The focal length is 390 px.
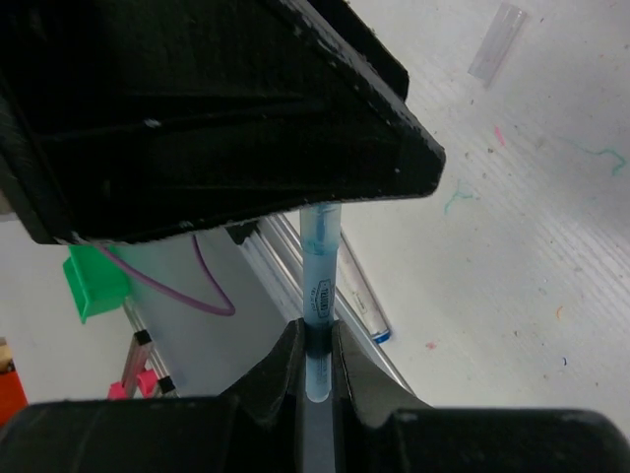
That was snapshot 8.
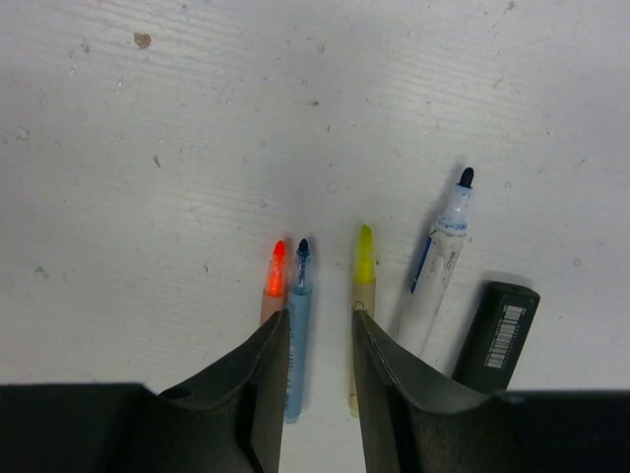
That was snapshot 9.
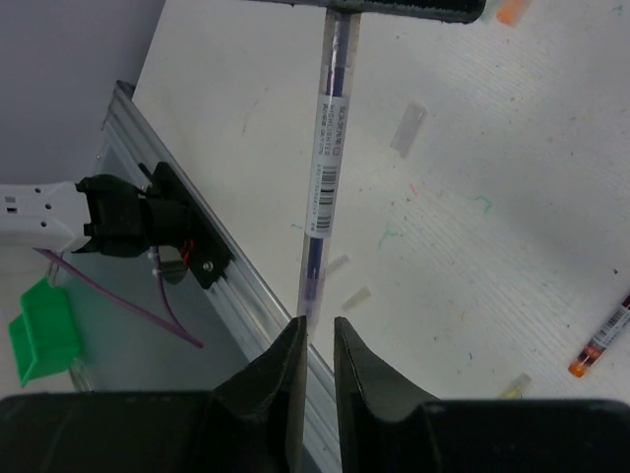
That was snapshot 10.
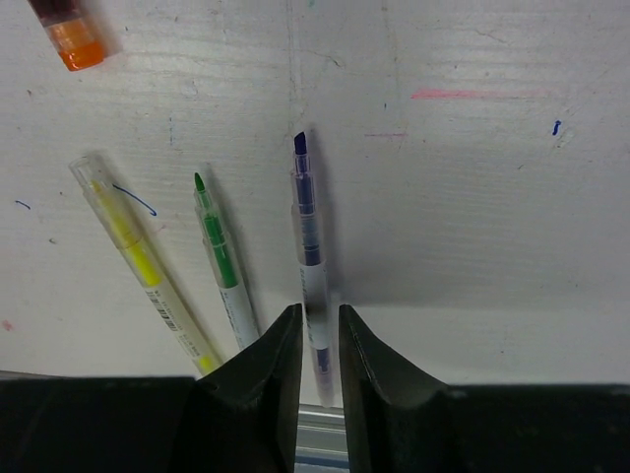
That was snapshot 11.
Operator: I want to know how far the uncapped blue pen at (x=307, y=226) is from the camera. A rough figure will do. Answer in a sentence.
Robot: The camera sees the uncapped blue pen at (x=307, y=226) at a depth of 13 cm.
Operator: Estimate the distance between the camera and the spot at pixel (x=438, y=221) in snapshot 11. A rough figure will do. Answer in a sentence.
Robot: Relative to the camera, the spot at pixel (x=438, y=221) in snapshot 11 sits at a depth of 13 cm.
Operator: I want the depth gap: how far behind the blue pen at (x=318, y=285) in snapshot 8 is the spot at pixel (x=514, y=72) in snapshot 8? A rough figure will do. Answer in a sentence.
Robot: Along the optical axis, the spot at pixel (x=514, y=72) in snapshot 8 is offset behind the blue pen at (x=318, y=285) in snapshot 8 by 10 cm.
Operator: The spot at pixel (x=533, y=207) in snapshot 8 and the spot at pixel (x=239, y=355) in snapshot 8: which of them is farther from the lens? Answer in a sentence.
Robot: Out of the spot at pixel (x=533, y=207) in snapshot 8 and the spot at pixel (x=239, y=355) in snapshot 8, the one further from the camera is the spot at pixel (x=239, y=355) in snapshot 8.
